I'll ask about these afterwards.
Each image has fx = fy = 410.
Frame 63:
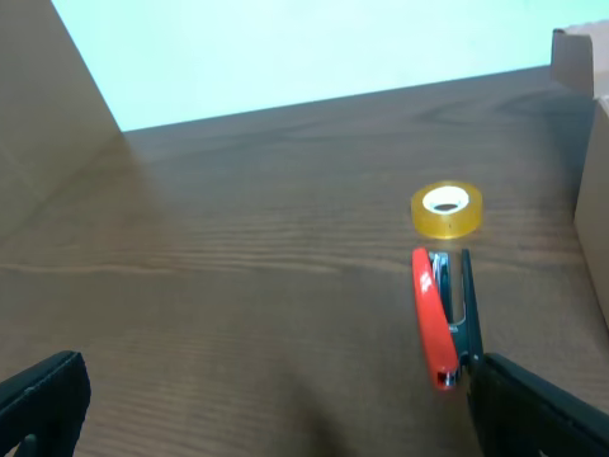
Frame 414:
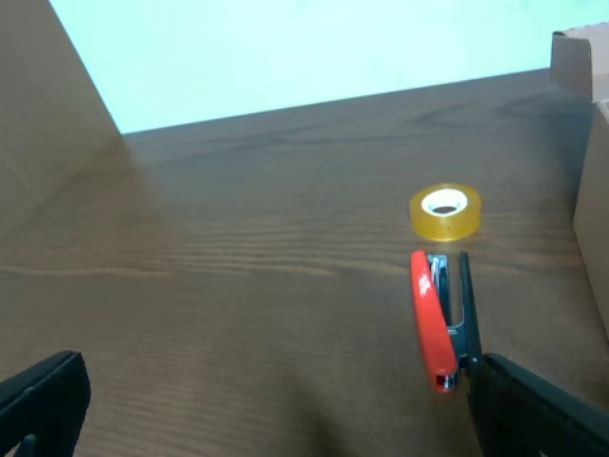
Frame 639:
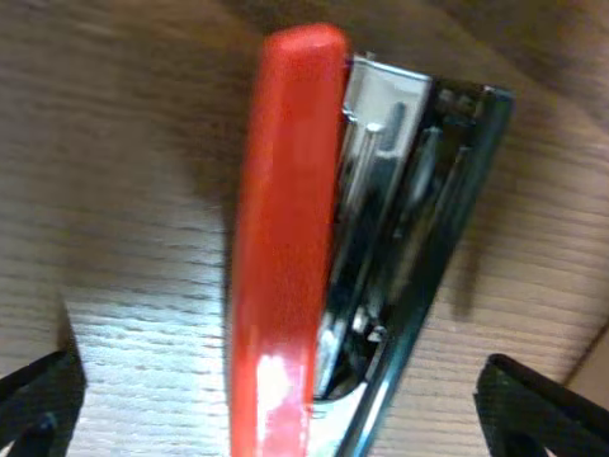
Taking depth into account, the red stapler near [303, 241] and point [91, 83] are 4.6 cm apart.
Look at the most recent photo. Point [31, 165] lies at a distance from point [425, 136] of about 7.1 cm.
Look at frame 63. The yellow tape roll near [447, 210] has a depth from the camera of 35.3 cm.
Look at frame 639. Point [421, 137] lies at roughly 7.1 cm from the camera.
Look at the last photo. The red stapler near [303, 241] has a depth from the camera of 7.0 cm.
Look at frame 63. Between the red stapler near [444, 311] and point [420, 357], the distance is 3.3 cm.
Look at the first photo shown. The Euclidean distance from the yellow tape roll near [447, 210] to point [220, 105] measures 44.0 cm.
